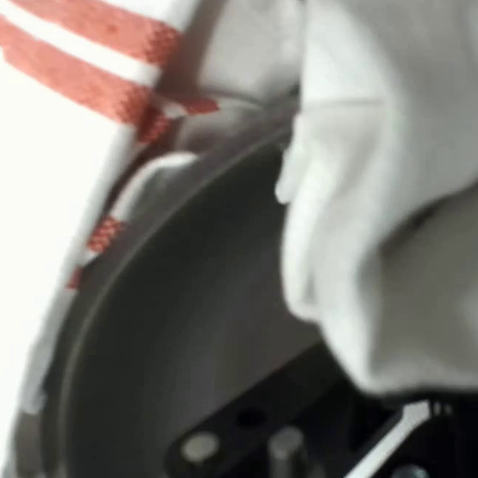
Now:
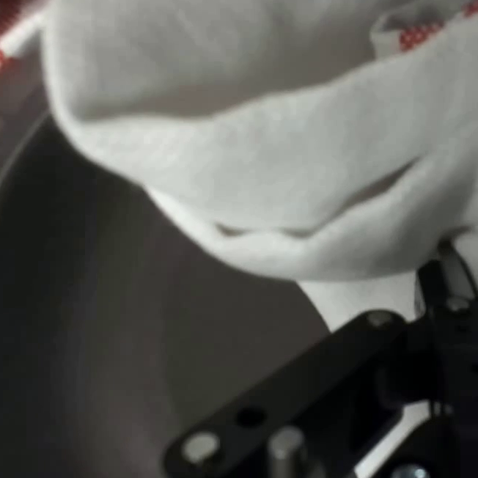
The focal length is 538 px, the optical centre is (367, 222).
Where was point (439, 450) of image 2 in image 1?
on the gripper
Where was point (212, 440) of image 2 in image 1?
on the gripper
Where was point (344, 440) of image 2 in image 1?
on the gripper
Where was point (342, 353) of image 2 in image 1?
on the gripper
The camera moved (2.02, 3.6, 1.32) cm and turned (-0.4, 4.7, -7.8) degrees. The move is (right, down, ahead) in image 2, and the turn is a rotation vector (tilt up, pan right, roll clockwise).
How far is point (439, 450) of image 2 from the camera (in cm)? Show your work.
Same point in image 1: it moves with the camera, so can't triangulate
Estimated depth ~ 8.7 cm
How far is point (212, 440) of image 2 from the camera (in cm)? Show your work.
Same point in image 1: it moves with the camera, so can't triangulate
Estimated depth ~ 8.5 cm
